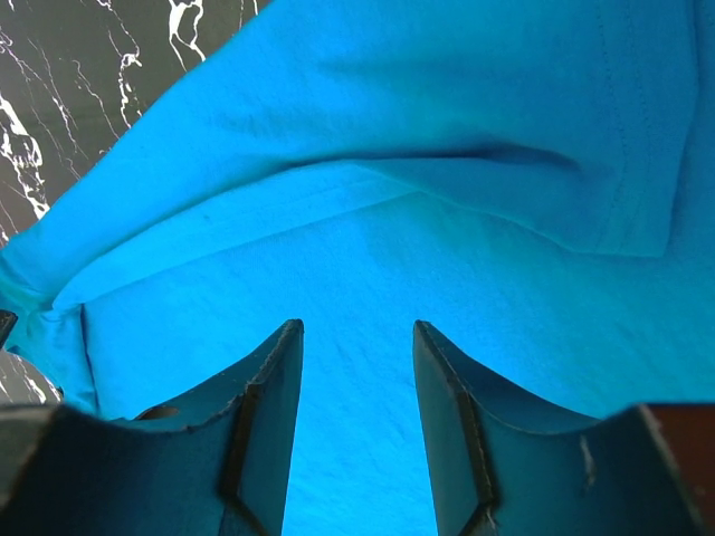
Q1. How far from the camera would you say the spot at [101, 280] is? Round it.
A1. Approx. 30cm.

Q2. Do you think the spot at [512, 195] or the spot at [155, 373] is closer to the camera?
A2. The spot at [512, 195].

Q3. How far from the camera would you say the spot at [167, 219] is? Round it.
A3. Approx. 24cm.

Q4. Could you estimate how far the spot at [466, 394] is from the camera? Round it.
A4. Approx. 8cm.

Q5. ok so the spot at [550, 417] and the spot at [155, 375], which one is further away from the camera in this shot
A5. The spot at [155, 375].

